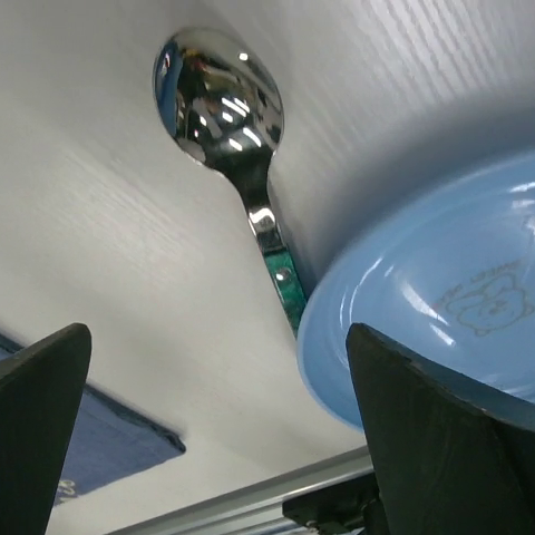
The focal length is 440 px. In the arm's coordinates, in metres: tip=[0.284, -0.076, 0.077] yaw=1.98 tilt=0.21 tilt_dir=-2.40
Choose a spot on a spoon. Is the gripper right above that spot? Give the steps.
Spoon: pixel (220, 100)
Where the gripper would land: (228, 229)
Gap right in the picture ≈ -0.002 m
Gap up in the picture ≈ 0.064 m
Picture right, in the arm's axes = (cos(yaw), sin(yaw)) = (cos(1.98), sin(1.98)) = (-0.398, 0.917)
Picture up, in the arm's axes = (-sin(yaw), cos(yaw)) = (-0.917, -0.398)
Move = gap right · picture right + gap up · picture up = -0.002 · (-0.398, 0.917) + 0.064 · (-0.917, -0.398) = (-0.058, -0.027) m
New position = tip + move = (0.284, -0.076) + (-0.058, -0.027) = (0.226, -0.103) m
Length of the move = √((-0.058)² + (-0.027)²) = 0.064 m
Lined up (within 0.02 m)? 0.064 ≥ 0.02, so no
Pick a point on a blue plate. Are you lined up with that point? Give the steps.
Blue plate: pixel (463, 301)
Where the gripper would land: (228, 229)
Gap right in the picture ≈ 0.117 m
Gap up in the picture ≈ -0.035 m
Picture right, in the arm's axes = (cos(yaw), sin(yaw)) = (cos(1.98), sin(1.98)) = (-0.398, 0.917)
Picture up, in the arm's axes = (-sin(yaw), cos(yaw)) = (-0.917, -0.398)
Move = gap right · picture right + gap up · picture up = 0.117 · (-0.398, 0.917) + (-0.035) · (-0.917, -0.398) = (-0.014, 0.121) m
New position = tip + move = (0.284, -0.076) + (-0.014, 0.121) = (0.270, 0.045) m
Length of the move = √((-0.014)² + 0.121²) = 0.122 m
Lined up (within 0.02 m)? 0.122 ≥ 0.02, so no
